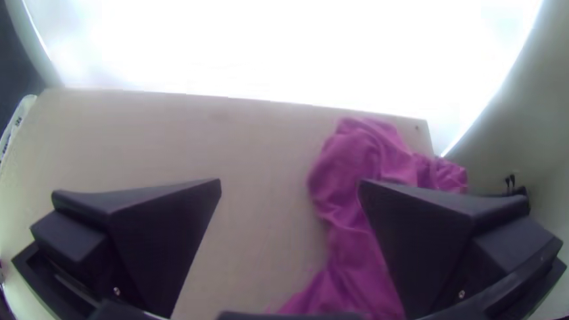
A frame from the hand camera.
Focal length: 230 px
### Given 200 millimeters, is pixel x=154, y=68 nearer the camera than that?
no

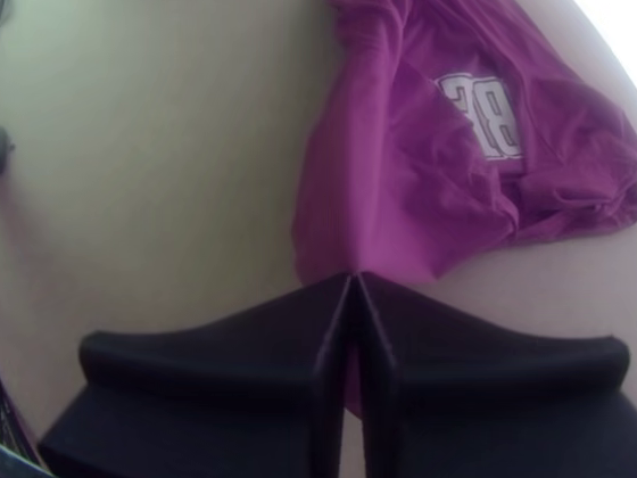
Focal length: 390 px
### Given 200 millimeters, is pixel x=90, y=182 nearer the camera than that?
no

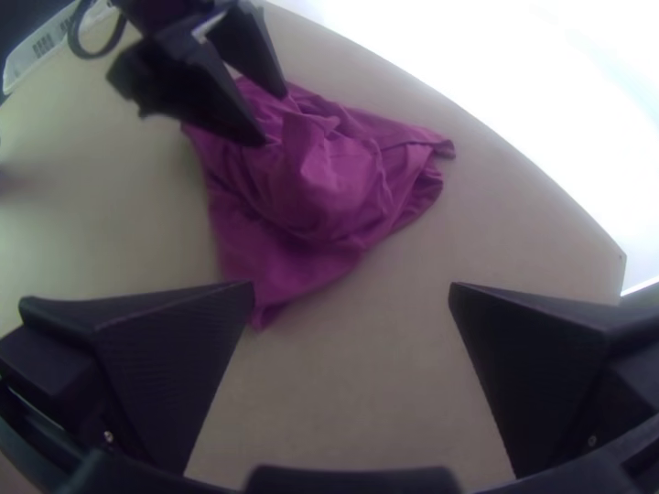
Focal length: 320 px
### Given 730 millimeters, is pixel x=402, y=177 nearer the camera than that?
yes

